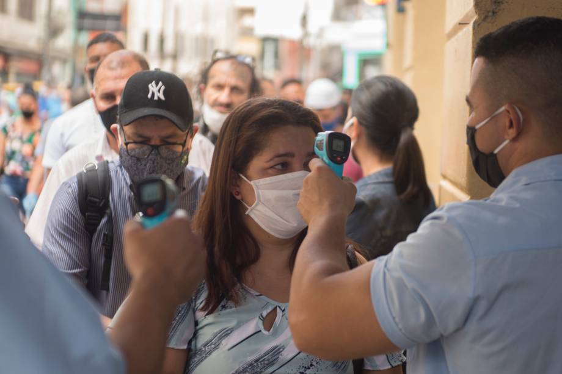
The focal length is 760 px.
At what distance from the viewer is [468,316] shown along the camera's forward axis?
5.91 ft

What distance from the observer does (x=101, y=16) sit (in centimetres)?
1902

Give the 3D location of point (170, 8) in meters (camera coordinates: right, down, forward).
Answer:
(-6.55, -10.54, 45.12)

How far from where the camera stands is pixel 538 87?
1.96m

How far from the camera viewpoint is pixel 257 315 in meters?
2.50

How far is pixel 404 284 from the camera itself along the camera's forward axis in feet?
5.88

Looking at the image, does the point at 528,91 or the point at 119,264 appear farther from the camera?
the point at 119,264

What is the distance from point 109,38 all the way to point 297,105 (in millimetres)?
3601

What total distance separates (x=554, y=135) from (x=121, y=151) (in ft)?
6.64

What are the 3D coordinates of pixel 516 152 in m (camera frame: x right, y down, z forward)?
(0.62, -0.09, 2.00)

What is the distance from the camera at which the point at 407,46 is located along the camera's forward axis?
870 cm

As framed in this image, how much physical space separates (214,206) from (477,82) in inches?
43.8

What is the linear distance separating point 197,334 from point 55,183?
1.74 meters

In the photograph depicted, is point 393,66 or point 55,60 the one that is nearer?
point 393,66

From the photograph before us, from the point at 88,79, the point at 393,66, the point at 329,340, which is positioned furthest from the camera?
the point at 393,66

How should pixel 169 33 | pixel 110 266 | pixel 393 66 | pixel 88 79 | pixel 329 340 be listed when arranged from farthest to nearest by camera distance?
pixel 169 33 → pixel 393 66 → pixel 88 79 → pixel 110 266 → pixel 329 340

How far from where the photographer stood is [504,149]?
80.1 inches

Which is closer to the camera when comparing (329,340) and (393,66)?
(329,340)

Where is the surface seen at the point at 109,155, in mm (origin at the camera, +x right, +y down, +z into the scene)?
(-950, -176, 4230)

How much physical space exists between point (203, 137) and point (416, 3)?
3.69 meters

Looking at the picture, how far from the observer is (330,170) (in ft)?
7.45

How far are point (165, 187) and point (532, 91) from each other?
1.00m

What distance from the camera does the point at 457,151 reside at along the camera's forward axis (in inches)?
134
